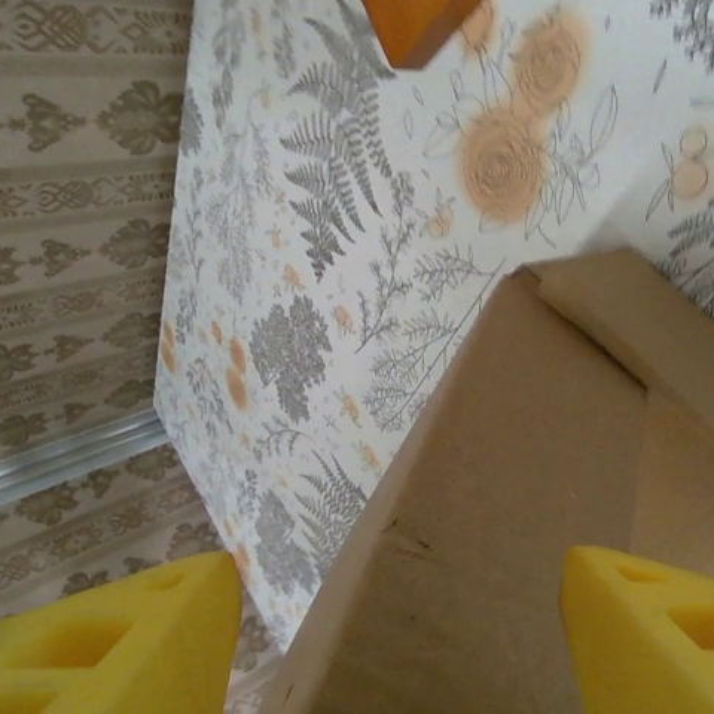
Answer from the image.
Horizontal alignment with the cardboard at [600, 415] requires moving which way, left or right?
Answer:
Right
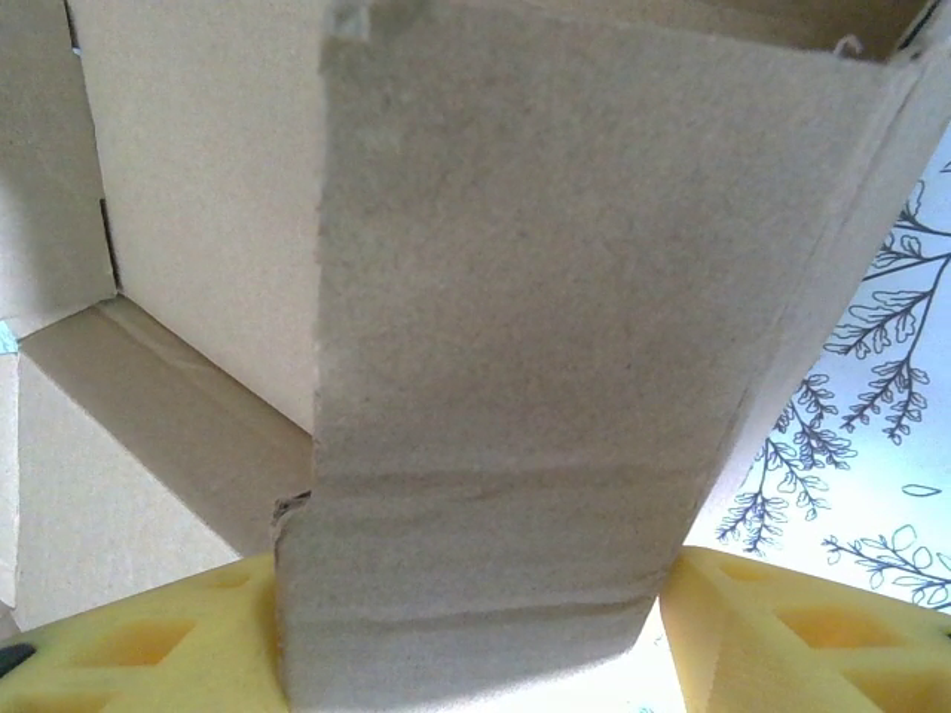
Horizontal alignment with the cardboard at [156, 467] requires moving which way, left or right?
Answer:
Left
